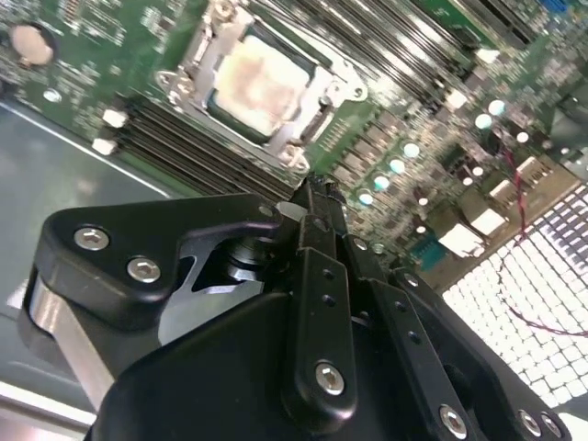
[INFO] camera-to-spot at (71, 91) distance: 21.0 cm
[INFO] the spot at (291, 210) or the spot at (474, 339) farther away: The spot at (291, 210)
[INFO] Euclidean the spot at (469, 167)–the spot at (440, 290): 8.0 cm
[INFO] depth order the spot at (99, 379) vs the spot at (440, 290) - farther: The spot at (440, 290)
